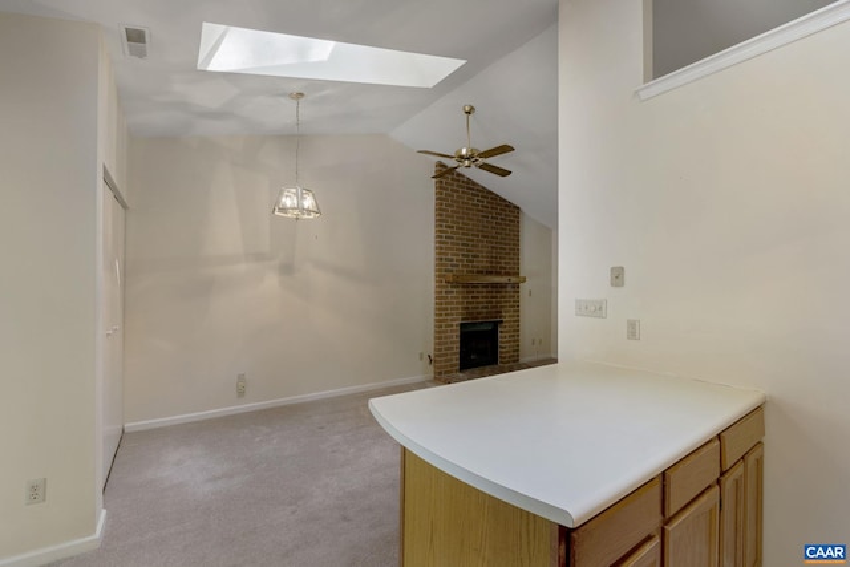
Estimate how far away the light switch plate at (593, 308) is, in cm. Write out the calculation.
Endpoints: (575, 308), (606, 308)
Real size ≈ 17.6 cm
Size in the image = 606 − 575 = 31 px
Focal length ≈ 390 px
Depth = focal length × real size ÷ size in the image = 390 × 17.6 ÷ 31 = 221.4 cm
